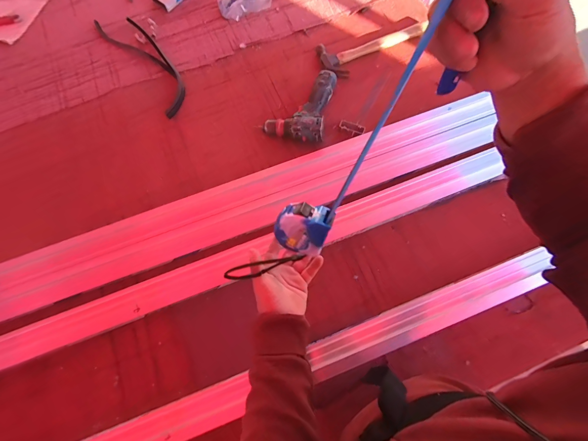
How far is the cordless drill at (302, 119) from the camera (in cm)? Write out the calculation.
Edge pixels: (322, 69), (305, 142)
Physical size ≈ 19.4 cm
Apparent size = sqrt((322 - 305)^2 + (142 - 69)^2) = 75 px
Focal length ≈ 290 px
Distance from the camera = focal length * physical size / apparent size = 290 * 19.4 / 75 = 75.0 cm
